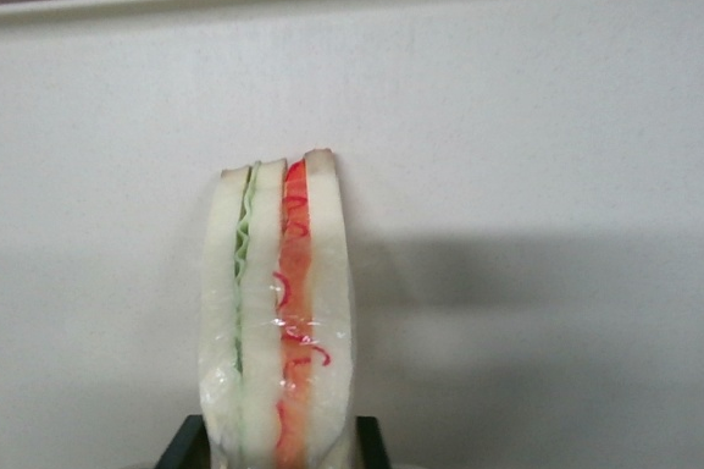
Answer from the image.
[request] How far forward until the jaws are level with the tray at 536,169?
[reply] approximately 3.9 cm
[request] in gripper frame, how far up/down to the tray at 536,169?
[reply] 9.4 cm up
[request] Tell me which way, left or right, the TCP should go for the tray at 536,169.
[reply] right
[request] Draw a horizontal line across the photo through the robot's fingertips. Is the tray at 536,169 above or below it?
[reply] above
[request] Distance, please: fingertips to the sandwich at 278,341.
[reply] approximately 4.0 cm
